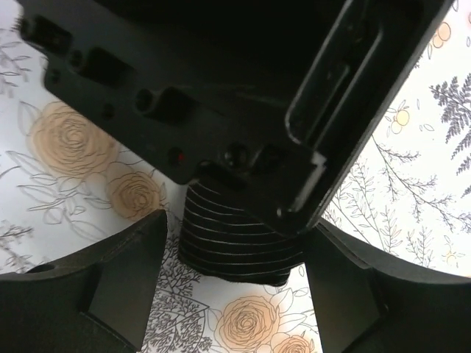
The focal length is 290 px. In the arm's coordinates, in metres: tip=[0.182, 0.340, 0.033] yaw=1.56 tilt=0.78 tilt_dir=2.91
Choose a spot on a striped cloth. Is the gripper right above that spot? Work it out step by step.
Striped cloth: at (224, 244)
Spot straight below the gripper: (233, 216)
Error right in the image ≈ -0.007 m
Error up in the image ≈ -0.009 m
Image right, in the arm's axes = (cos(yaw), sin(yaw)) = (cos(1.56), sin(1.56)) = (0.011, 1.000)
Image up, in the arm's axes = (-sin(yaw), cos(yaw)) = (-1.000, 0.011)
Move = error right · image right + error up · image up = -0.007 · (0.011, 1.000) + (-0.009) · (-1.000, 0.011) = (0.009, -0.007) m
New position = tip + move = (0.182, 0.340) + (0.009, -0.007) = (0.191, 0.333) m
Distance to move = √(0.009² + (-0.007)²) = 0.011 m
Lined up (within 0.02 m)? 0.011 < 0.02, so yes
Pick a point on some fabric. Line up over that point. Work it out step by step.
Fabric: at (74, 189)
Spot straight below the gripper: (233, 216)
Error right in the image ≈ -0.080 m
Error up in the image ≈ 0.014 m
Image right, in the arm's axes = (cos(yaw), sin(yaw)) = (cos(1.56), sin(1.56)) = (0.011, 1.000)
Image up, in the arm's axes = (-sin(yaw), cos(yaw)) = (-1.000, 0.011)
Move = error right · image right + error up · image up = -0.080 · (0.011, 1.000) + 0.014 · (-1.000, 0.011) = (-0.015, -0.080) m
New position = tip + move = (0.182, 0.340) + (-0.015, -0.080) = (0.167, 0.260) m
Distance to move = √((-0.015)² + (-0.080)²) = 0.081 m
Lined up before moving (within 0.02 m)? 0.081 ≥ 0.02, so no
